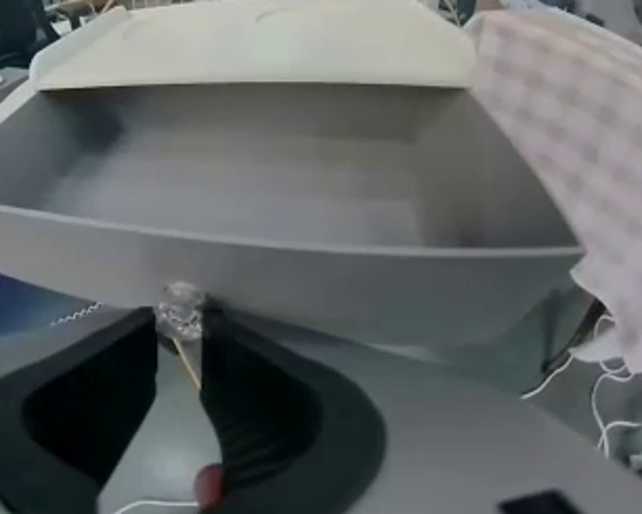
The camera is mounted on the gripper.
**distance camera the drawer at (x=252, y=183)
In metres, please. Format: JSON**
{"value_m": 0.162}

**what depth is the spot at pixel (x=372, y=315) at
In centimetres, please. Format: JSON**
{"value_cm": 12.4}

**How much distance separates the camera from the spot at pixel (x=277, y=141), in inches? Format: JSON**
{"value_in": 7.5}

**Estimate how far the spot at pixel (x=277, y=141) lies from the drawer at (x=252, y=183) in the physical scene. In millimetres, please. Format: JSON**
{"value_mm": 44}

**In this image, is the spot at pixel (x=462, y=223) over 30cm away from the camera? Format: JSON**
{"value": false}

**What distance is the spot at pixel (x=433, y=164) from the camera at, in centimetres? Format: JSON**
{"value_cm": 18.0}

